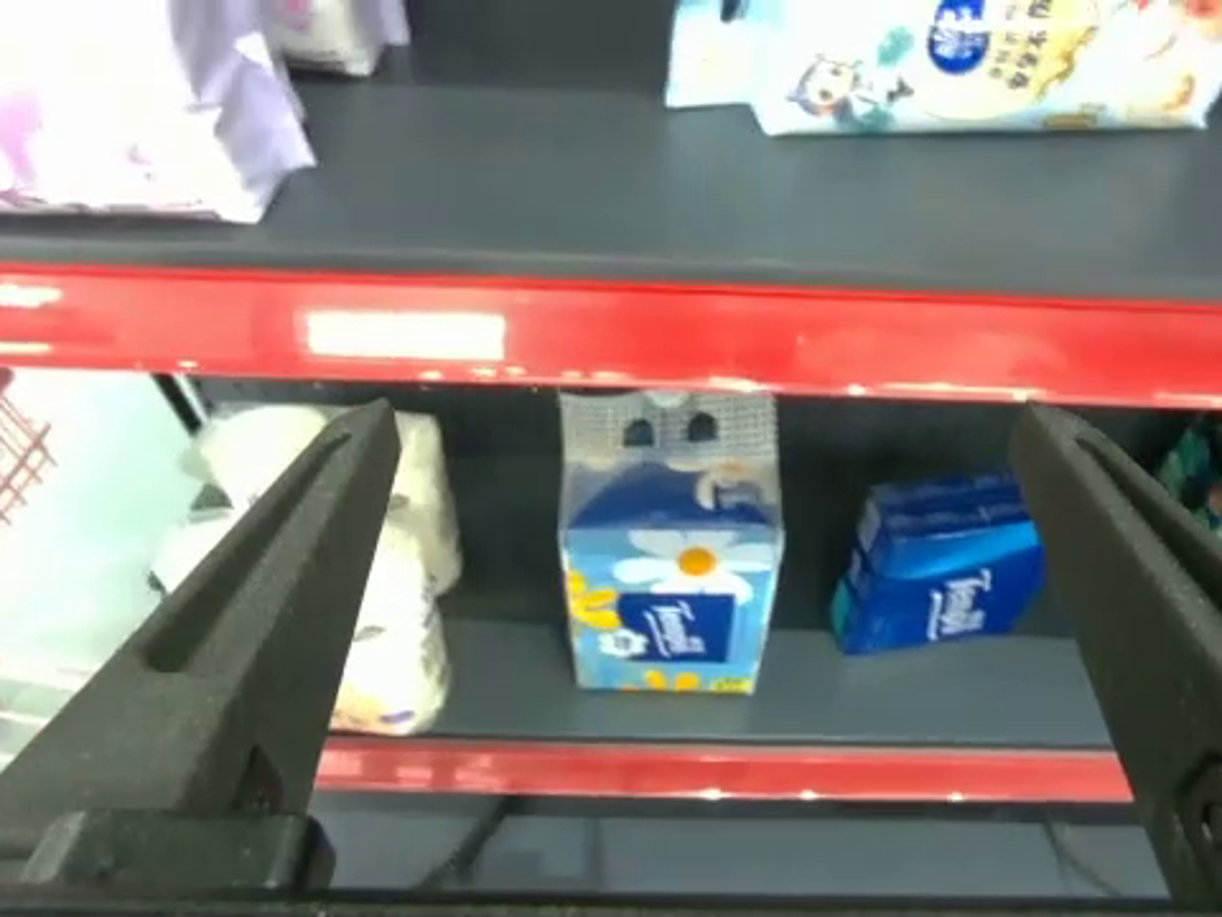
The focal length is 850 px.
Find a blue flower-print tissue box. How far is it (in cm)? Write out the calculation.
Pixel: (670, 485)
Endpoints: (561, 542), (782, 542)
Apparent span = 782 - 561 = 221 px
Physical span ≈ 13.1 cm
Distance = focal length · physical span / apparent span = 850 · 13.1 / 221 = 50.4 cm
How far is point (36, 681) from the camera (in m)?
1.120
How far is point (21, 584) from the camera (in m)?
1.228
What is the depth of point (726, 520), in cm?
49.7
